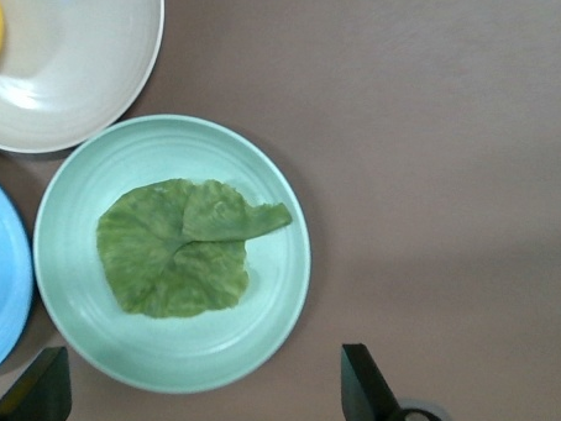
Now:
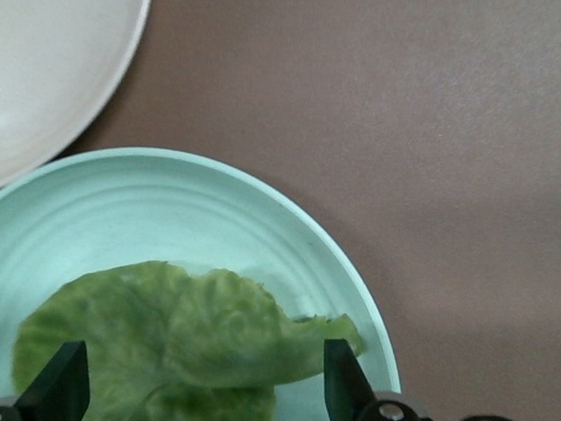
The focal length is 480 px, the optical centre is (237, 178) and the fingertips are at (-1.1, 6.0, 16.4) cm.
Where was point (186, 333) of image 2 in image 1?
[194, 214]
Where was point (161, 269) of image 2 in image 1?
[178, 183]
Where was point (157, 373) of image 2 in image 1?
[179, 238]
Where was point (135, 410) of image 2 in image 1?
[167, 261]
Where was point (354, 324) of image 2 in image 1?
[286, 207]
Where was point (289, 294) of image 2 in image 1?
[251, 193]
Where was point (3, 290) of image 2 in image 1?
[86, 200]
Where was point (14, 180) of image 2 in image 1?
[90, 137]
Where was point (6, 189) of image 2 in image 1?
[86, 143]
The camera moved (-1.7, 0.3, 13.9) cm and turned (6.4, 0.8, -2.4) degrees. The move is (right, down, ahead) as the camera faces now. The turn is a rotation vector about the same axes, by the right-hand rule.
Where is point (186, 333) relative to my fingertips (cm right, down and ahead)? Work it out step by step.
In image 1: (194, 214)
Lens distortion: small
Without the rotation = (194, 214) rotated by (-6.4, -0.8, 2.4) degrees = (184, 267)
Parallax in y = 267 - 333 = -66 px
Pixels from centre = 267 - 178 = 89 px
Depth = (focal length * move down - pixels from centre * move ahead) / parallax = (480 * 0.3 - 89 * 13.9) / (-66) = (144 - 1237.1) / (-66) = -1093.1 / (-66) = 16.6 cm
Right of the camera = (x - centre x) * depth / focal length = (186 - 237) * 16.6 / 480 = -1.8 cm
Down from the camera = (y - centre y) * depth / focal length = (333 - 178) * 16.6 / 480 = 5.4 cm
From the fingertips = (right, down, depth) - fingertips = (-1.8, 5.4, 16.6) - (-1.1, 6.0, 16.4) = (-0.7, -0.6, 0.2) cm
Would the fingertips close on that exact spot? yes
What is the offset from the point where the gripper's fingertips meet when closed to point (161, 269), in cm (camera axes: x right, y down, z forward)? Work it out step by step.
In image 1: (178, 183)
Lens distortion: small
Without the rotation = (178, 183) rotated by (-6.4, -0.8, 2.4) degrees = (169, 234)
Parallax in y = 234 - 269 = -35 px
Pixels from centre = 234 - 178 = 56 px
Depth = (focal length * move down - pixels from centre * move ahead) / parallax = (480 * 0.3 - 56 * 13.9) / (-35) = (144 - 778.4) / (-35) = -634.4 / (-35) = 18.1 cm
Right of the camera = (x - centre x) * depth / focal length = (161 - 237) * 18.1 / 480 = -2.9 cm
Down from the camera = (y - centre y) * depth / focal length = (269 - 178) * 18.1 / 480 = 3.4 cm
From the fingertips = (right, down, depth) - fingertips = (-2.9, 3.4, 18.1) - (-1.1, 6.0, 16.4) = (-1.8, -2.6, 1.7) cm
Would the fingertips close on that exact spot? no
